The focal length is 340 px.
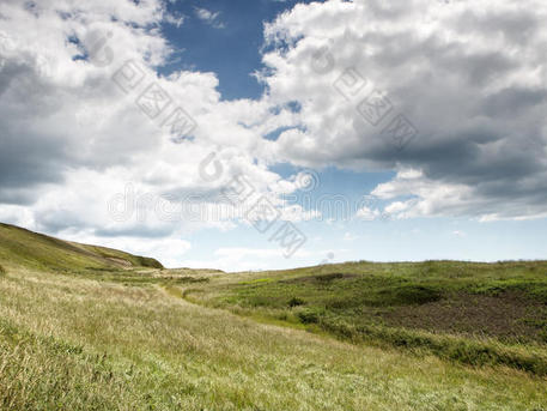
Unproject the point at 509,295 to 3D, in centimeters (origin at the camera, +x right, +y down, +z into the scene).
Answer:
(1988, 765, 3047)

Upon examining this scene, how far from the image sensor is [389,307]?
30838 mm

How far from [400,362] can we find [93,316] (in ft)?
48.6

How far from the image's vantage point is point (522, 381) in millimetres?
14236

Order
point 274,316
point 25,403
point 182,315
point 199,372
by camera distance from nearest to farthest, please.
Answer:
point 25,403 < point 199,372 < point 182,315 < point 274,316

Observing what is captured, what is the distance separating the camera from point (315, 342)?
2048 cm

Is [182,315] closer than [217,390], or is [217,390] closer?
[217,390]

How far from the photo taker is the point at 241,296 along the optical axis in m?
45.7

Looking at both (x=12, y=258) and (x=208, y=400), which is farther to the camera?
(x=12, y=258)

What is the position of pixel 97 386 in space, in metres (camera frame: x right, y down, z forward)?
(-2.96, 3.04, 5.52)

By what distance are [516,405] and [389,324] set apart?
1389cm

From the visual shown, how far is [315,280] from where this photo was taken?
5381 cm

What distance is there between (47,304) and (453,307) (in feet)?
94.7

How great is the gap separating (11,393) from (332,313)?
91.1ft

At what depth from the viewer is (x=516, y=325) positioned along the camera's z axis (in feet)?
72.4

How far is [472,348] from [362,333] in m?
6.79

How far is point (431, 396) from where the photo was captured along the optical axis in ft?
37.3

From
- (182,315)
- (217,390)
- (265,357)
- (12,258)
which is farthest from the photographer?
(12,258)

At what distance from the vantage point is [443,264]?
2214 inches

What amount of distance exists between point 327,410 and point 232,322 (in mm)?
16538

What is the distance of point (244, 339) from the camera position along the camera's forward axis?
17.4 metres

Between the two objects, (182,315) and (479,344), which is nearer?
(479,344)

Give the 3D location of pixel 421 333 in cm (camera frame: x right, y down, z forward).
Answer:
(880, 770, 2117)
